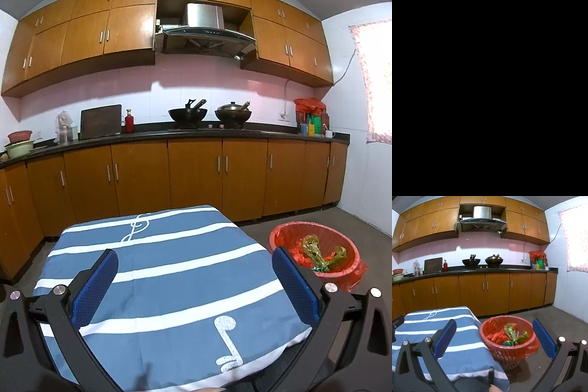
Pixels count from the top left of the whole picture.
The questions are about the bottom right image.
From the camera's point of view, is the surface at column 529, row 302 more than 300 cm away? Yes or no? no
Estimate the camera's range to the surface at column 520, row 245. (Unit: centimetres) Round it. 182 cm
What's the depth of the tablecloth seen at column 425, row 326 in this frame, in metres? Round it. 0.41 m
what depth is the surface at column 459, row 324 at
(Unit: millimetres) 464 mm
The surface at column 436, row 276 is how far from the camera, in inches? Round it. 45 in
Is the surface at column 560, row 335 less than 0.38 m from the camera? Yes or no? no
